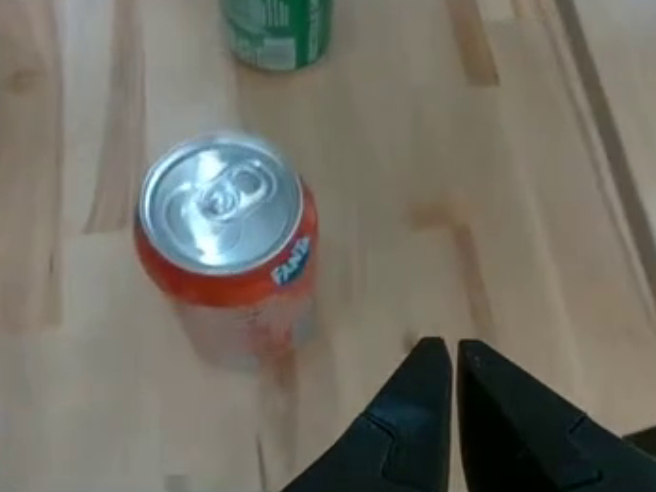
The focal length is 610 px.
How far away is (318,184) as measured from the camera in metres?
0.36

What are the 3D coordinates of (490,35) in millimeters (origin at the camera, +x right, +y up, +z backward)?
(110, 143, -410)

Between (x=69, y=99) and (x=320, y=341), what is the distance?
20.2cm

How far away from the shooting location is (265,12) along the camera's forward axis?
0.34m

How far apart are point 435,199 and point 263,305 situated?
0.539ft

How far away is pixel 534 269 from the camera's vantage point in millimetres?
341

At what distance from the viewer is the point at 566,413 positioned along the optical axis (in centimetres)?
7.2

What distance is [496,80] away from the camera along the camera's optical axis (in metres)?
0.40

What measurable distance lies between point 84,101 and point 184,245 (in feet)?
0.67

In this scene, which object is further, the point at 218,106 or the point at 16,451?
the point at 218,106

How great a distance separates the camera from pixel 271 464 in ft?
0.97

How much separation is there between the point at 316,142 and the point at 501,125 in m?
0.12

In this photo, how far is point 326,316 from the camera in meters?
0.33

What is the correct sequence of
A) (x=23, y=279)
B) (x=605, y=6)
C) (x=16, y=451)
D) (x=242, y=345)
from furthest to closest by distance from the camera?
1. (x=23, y=279)
2. (x=16, y=451)
3. (x=242, y=345)
4. (x=605, y=6)

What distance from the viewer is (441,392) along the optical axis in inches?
3.18

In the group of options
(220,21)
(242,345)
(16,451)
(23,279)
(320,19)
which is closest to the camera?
(242,345)

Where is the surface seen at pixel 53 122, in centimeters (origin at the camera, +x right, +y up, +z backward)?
(-15.1, 6.9, -36.7)

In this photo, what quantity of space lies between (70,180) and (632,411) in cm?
32.8

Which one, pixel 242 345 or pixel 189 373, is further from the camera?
pixel 189 373

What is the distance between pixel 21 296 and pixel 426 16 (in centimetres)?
29.6

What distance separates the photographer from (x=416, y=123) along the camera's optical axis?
14.88 inches

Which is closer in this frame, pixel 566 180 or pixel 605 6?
pixel 605 6

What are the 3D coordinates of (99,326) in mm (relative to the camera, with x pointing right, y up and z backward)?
(-112, -40, -321)
